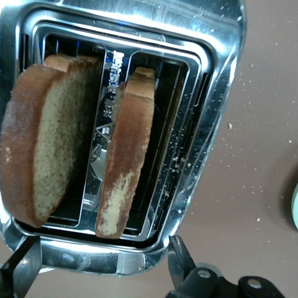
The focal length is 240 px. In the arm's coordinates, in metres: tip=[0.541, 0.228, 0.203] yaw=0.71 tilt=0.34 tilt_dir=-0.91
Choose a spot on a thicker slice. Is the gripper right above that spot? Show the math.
Thicker slice: at (46, 155)
Where the gripper would land: (114, 135)
Offset right in the image ~ -0.030 m
Offset up in the image ~ 0.068 m (measured parallel to the ground, though from here the point appears below the landing spot)
Image right, in the arm's axes = (cos(yaw), sin(yaw)) = (cos(0.71), sin(0.71)) = (0.758, 0.652)
Image up, in the arm's axes = (-sin(yaw), cos(yaw)) = (-0.652, 0.758)
Move = offset right * image right + offset up * image up = -0.030 * (0.758, 0.652) + 0.068 * (-0.652, 0.758) = (-0.067, 0.032) m
Target = tip + move = (0.541, 0.228) + (-0.067, 0.032) = (0.474, 0.260) m
Length of the move = sqrt((-0.067)**2 + 0.032**2) = 0.074 m
Lined up (within 0.02 m)? 0.074 >= 0.02, so no
